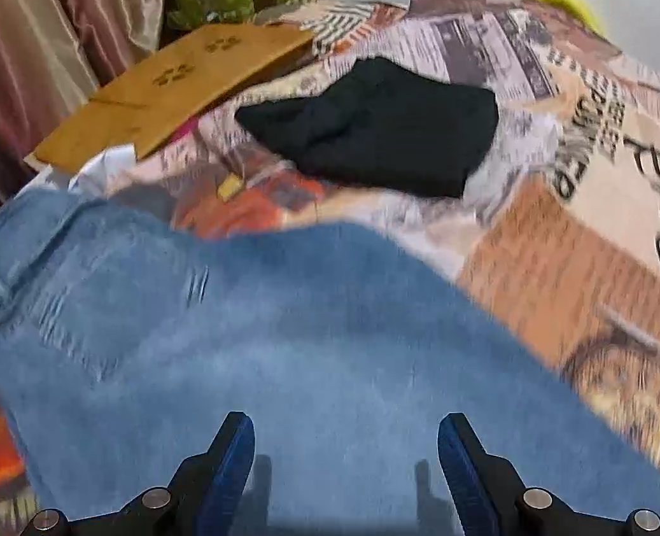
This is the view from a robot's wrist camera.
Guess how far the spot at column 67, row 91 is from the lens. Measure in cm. Around 116.8 centimeters.
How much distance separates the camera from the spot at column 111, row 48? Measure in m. Around 1.246 meters.
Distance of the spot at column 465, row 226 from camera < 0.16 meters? Nope.
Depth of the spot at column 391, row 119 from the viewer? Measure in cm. Around 41.4 centimeters.
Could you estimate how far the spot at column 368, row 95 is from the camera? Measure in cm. Around 44.4 centimeters.
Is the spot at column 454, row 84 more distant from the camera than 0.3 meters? Yep.
